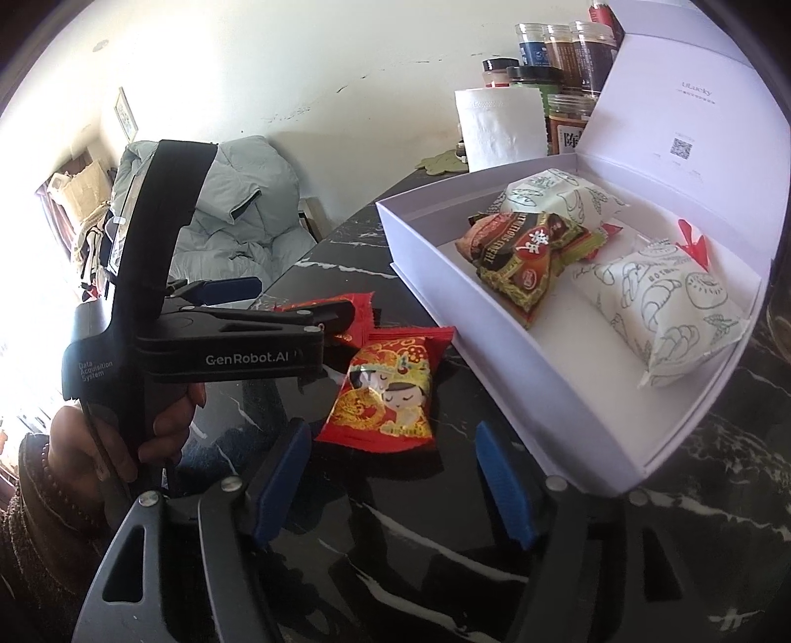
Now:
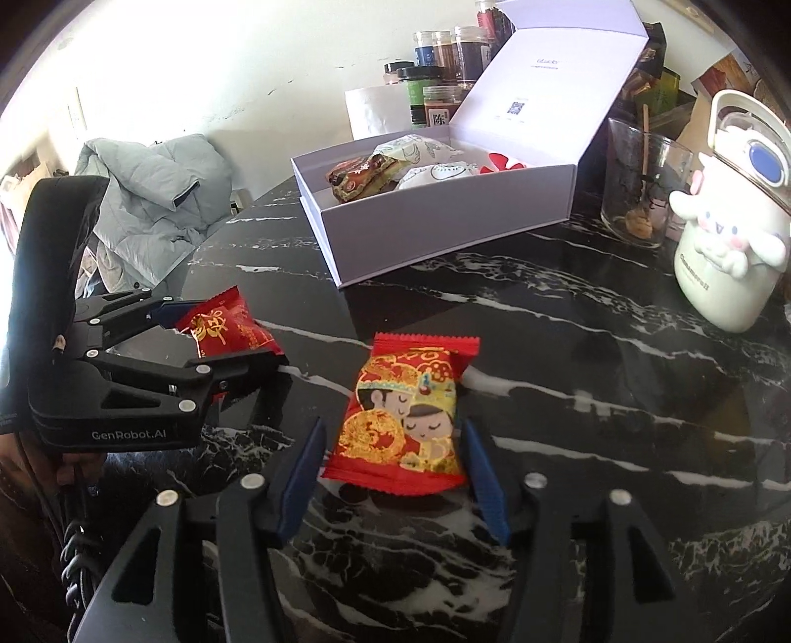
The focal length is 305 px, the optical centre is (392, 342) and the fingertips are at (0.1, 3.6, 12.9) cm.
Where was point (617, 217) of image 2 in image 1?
[778, 317]
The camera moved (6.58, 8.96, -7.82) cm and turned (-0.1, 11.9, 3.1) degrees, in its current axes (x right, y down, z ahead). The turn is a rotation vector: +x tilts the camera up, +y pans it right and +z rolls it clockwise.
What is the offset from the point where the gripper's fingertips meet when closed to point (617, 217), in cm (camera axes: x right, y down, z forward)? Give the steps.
In image 1: (778, 317)
Lens distortion: too large to triangulate
Estimated depth ≈ 20.8 cm
Right of the camera ≈ 20.9 cm
Down from the camera ≈ -11.6 cm
Offset = (right, down, depth) − fingertips = (20.9, -11.6, 20.8) − (0.1, 3.6, 12.9) = (20.8, -15.2, 7.9) cm
Between the fingers? no
